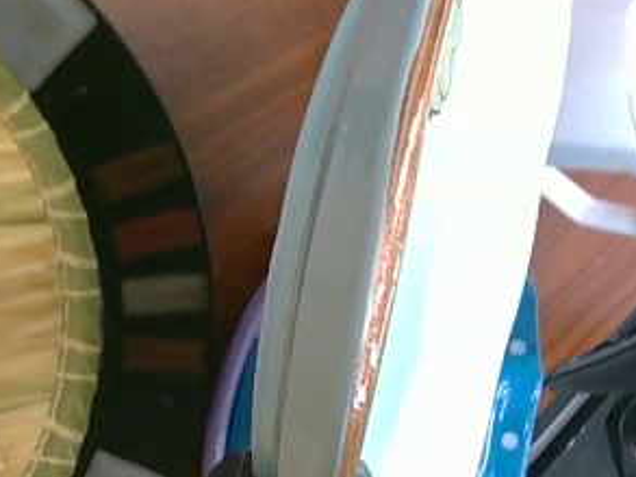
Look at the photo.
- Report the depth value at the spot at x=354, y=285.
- 10.4 cm
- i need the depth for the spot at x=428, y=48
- 10.5 cm
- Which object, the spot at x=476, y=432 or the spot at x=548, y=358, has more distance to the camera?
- The spot at x=548, y=358
